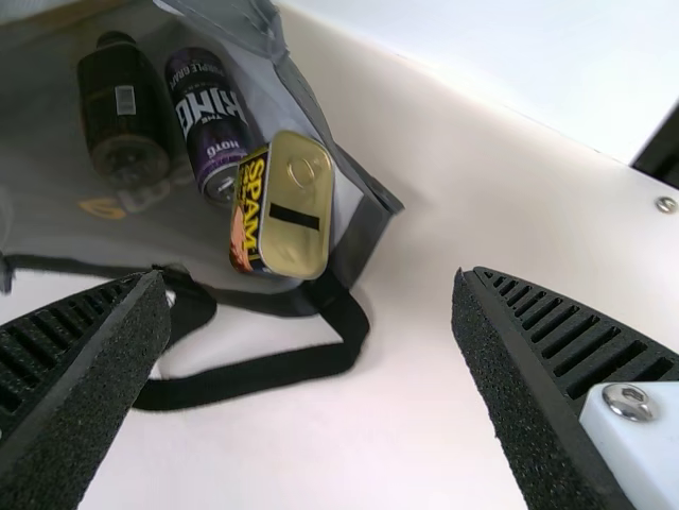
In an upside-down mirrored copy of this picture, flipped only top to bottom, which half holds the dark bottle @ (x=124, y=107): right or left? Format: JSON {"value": "left"}
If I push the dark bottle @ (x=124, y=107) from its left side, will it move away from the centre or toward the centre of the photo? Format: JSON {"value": "toward the centre"}
